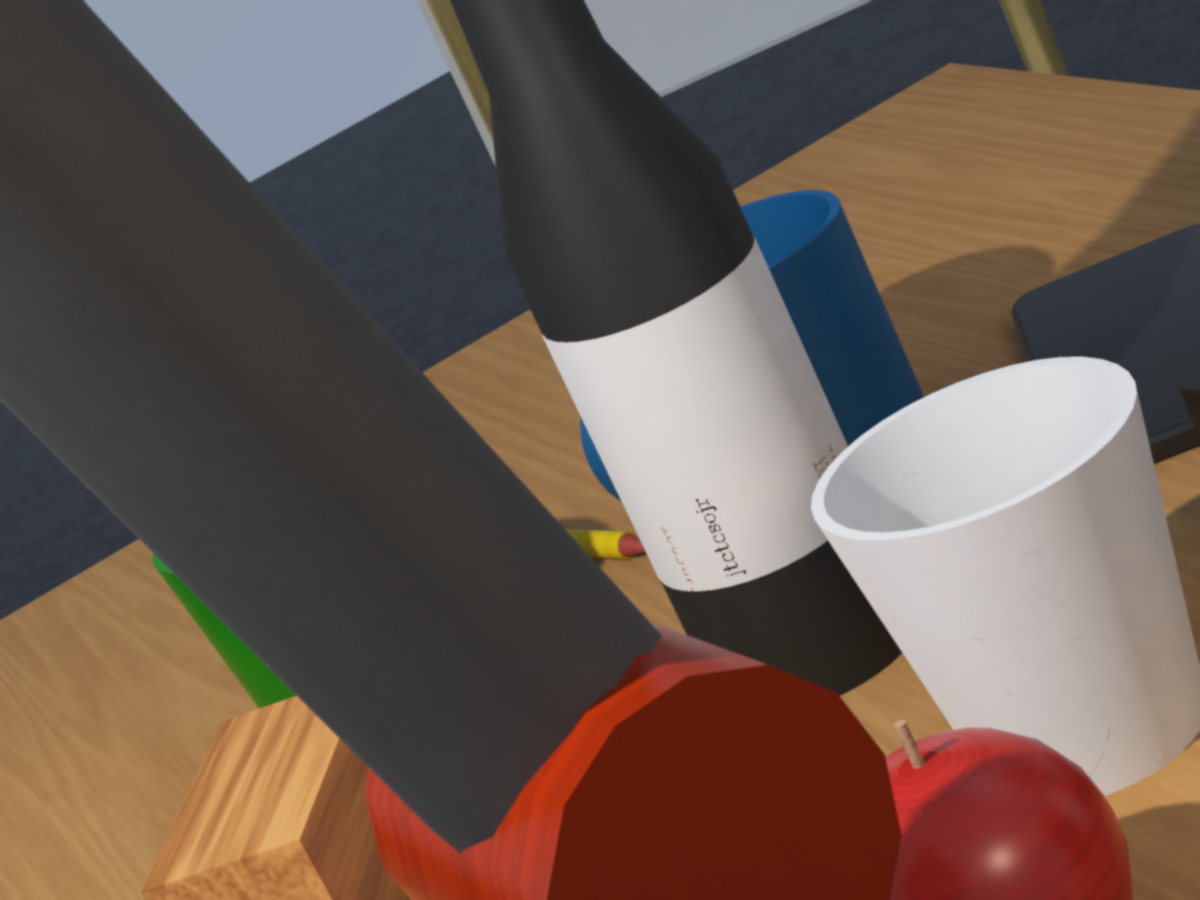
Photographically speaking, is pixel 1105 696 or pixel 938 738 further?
pixel 1105 696

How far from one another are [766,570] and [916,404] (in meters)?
0.074

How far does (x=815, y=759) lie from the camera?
0.470 meters

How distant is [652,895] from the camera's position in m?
0.459

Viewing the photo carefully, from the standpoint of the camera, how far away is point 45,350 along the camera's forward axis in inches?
16.54

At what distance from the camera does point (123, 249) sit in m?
0.416

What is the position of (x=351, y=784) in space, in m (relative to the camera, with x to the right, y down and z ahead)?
(-0.062, 0.084, 0.732)

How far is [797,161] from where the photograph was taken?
1.197m

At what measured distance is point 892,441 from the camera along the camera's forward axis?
696mm

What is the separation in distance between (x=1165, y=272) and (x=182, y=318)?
1.762ft

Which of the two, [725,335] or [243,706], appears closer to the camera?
[725,335]

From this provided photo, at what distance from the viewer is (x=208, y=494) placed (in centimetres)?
43.3

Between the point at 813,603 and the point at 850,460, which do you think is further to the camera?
the point at 813,603

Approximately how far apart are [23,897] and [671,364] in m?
0.283

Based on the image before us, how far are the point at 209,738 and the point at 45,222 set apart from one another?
526mm

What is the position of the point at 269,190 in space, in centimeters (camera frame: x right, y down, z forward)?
(-57.5, -45.2, 510.5)

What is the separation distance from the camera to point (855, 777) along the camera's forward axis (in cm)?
47.4

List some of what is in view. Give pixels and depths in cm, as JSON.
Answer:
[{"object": "cup", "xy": [1032, 570], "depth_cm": 63.5}]
